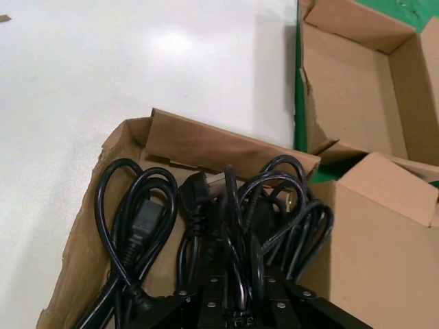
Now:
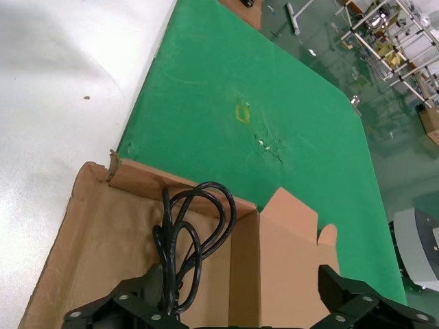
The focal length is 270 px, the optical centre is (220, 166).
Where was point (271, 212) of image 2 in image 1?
[427, 36]
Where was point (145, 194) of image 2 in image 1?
[328, 28]
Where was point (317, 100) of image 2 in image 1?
out of view
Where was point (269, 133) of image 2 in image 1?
out of view
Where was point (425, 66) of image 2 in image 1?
out of view
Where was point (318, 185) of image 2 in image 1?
out of view
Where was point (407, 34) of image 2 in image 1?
out of view
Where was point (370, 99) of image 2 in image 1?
out of view
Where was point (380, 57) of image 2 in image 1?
out of view
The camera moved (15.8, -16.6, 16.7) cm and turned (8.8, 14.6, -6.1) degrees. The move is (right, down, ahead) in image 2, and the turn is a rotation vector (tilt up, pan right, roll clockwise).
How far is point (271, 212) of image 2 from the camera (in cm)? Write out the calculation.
In image 1: (427, 36)
Lens distortion: small
With the camera's turn undone = (427, 36) rotated by (-8.8, -14.6, 6.1) degrees = (335, 113)
Parallax in y = 113 − 212 = -99 px
Pixels from centre = 113 − 166 = -53 px
Depth = (focal length × move down − pixels from centre × move ahead) ÷ parallax = (270 × (-16.6) − (-53) × 16.7) ÷ (-99) = (-4482 − (-885.1)) ÷ (-99) = -3596.9 ÷ (-99) = 36.3 cm
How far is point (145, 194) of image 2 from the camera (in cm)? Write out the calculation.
In image 1: (328, 28)
Lens distortion: small
With the camera's turn undone = (328, 28) rotated by (-8.8, -14.6, 6.1) degrees = (260, 91)
Parallax in x = 260 − 145 = 115 px
Pixels from centre = 260 − 220 = 40 px
Depth = (focal length × move right − pixels from centre × move ahead) ÷ parallax = (270 × 15.8 − 40 × 16.7) ÷ 115 = (4266 − 668) ÷ 115 = 3598 ÷ 115 = 31.3 cm
